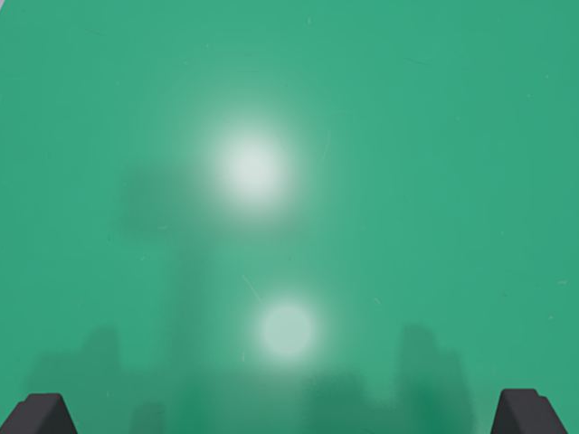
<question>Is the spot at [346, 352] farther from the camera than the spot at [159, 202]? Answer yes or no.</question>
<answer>no</answer>
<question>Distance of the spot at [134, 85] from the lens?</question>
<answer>20.8 cm</answer>
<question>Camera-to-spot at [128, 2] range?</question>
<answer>22.6 cm</answer>
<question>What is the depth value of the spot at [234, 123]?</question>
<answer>19.5 cm</answer>
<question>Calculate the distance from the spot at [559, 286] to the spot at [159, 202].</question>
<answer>16.6 cm</answer>
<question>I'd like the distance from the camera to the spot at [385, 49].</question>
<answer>20.1 cm</answer>
